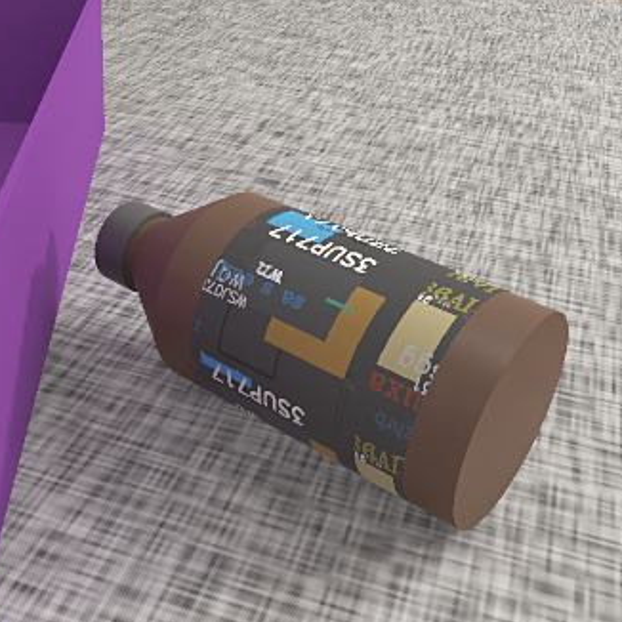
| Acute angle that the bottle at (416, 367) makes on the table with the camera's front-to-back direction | 57 deg |
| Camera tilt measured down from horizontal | 31 deg |
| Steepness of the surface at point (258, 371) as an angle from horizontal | 86 deg |
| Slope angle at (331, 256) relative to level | 13 deg |
